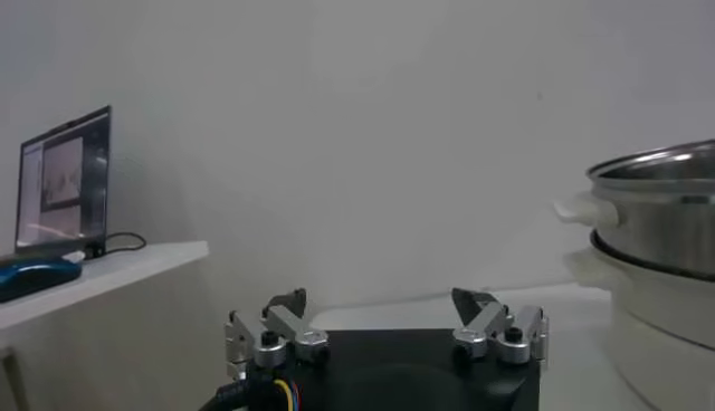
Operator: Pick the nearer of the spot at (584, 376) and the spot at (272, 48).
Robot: The spot at (584, 376), by the look of it.
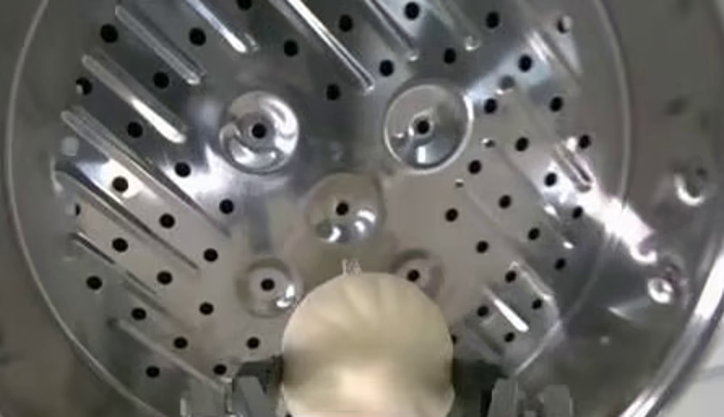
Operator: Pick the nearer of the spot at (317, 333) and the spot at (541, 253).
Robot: The spot at (317, 333), by the look of it.
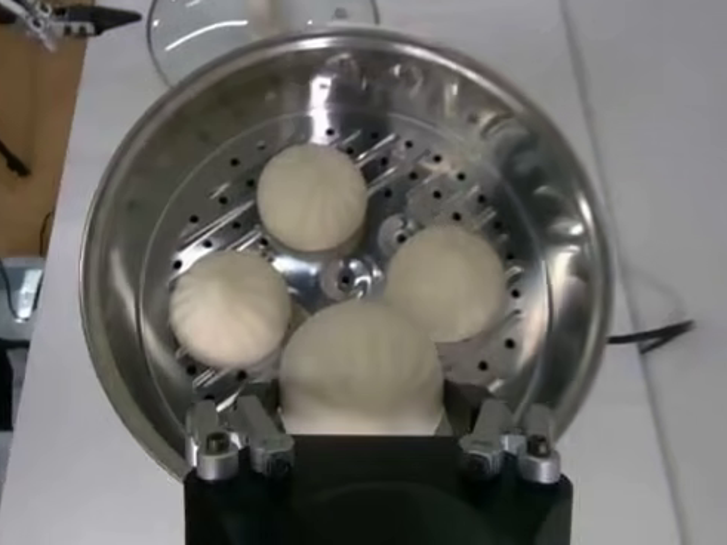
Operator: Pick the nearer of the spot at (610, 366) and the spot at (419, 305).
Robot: The spot at (419, 305), by the look of it.
